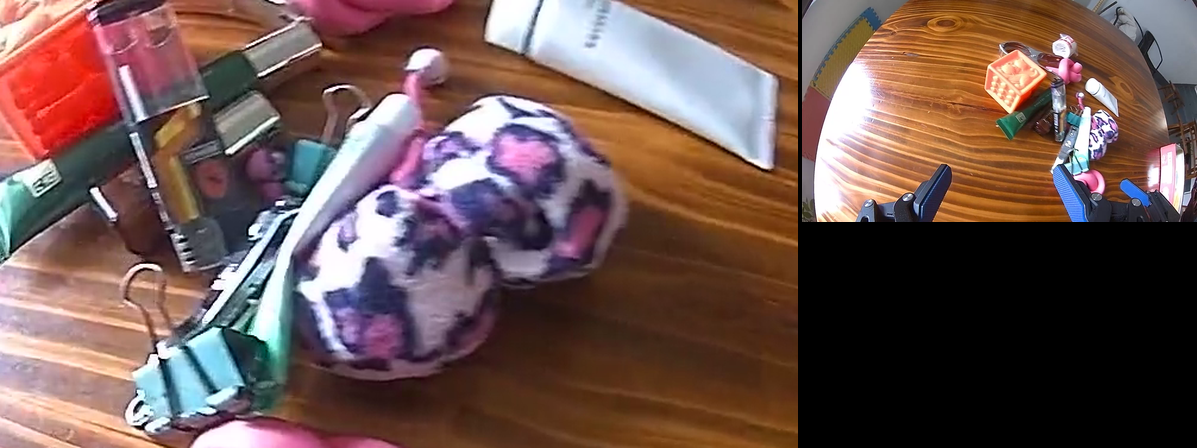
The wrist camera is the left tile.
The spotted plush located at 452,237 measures 44 millimeters across.
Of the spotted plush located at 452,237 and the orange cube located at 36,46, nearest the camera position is the spotted plush.
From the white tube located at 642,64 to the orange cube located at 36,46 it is 183 millimeters.
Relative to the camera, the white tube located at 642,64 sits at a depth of 196 millimeters.
